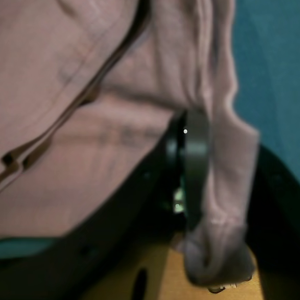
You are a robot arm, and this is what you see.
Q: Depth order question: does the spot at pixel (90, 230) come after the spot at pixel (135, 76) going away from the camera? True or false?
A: false
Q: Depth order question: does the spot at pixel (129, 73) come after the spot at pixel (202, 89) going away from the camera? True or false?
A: true
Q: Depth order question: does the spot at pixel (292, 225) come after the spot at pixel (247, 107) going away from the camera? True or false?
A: false
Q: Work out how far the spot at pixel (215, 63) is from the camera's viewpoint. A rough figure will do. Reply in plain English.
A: From the look of it, the spot at pixel (215, 63) is 0.11 m from the camera.
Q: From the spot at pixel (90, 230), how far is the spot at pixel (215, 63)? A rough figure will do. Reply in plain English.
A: The direct distance between the spot at pixel (90, 230) and the spot at pixel (215, 63) works out to 0.07 m.
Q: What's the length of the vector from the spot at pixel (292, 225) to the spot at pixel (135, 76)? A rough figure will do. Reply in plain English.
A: The spot at pixel (292, 225) and the spot at pixel (135, 76) are 0.10 m apart.
